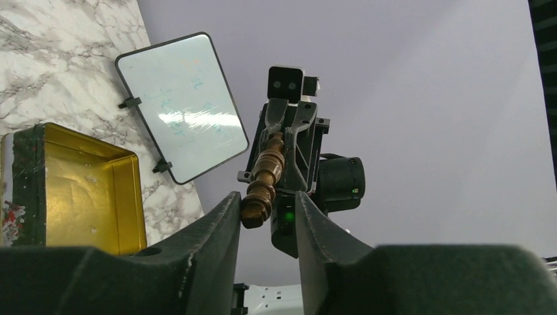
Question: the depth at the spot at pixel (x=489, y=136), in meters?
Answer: Approximately 0.768 m.

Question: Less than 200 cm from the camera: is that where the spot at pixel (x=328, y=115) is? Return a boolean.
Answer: true

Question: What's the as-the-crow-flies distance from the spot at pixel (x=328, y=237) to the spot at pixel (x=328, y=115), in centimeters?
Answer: I get 73.1 cm.

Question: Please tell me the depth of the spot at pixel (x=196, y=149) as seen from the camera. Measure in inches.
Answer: About 26.2 in from the camera.

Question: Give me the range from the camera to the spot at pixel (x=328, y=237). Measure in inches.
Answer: Looks like 3.3 in.

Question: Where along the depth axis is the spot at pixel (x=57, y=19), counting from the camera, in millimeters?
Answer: Looks like 461 mm.

